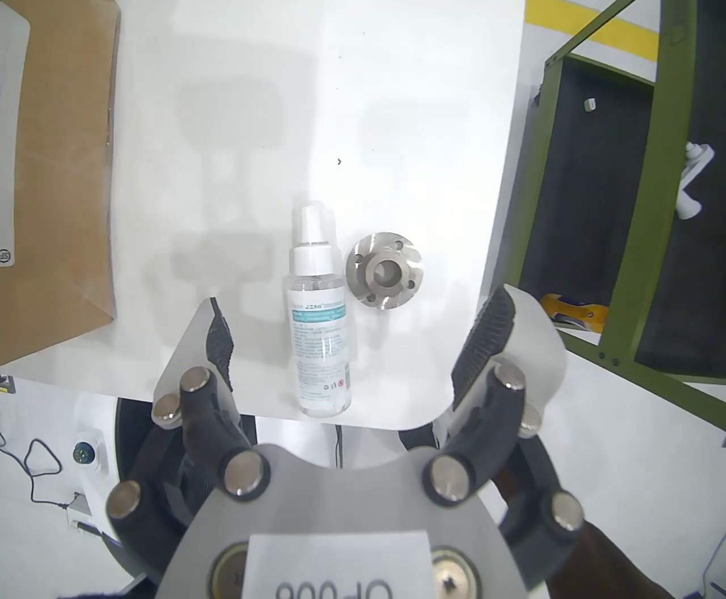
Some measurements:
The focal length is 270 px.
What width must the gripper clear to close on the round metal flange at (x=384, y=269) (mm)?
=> 56 millimeters wide.
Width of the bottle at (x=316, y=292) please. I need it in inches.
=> Maybe 1.5 inches.
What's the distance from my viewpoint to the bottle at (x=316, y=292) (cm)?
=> 17.3 centimeters, roughly.
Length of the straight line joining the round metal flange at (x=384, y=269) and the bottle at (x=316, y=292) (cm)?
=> That's roughly 4.9 centimeters.
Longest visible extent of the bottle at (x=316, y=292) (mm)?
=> Roughly 150 millimeters at its longest.
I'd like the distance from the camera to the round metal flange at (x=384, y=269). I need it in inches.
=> Its depth is about 7.4 inches.
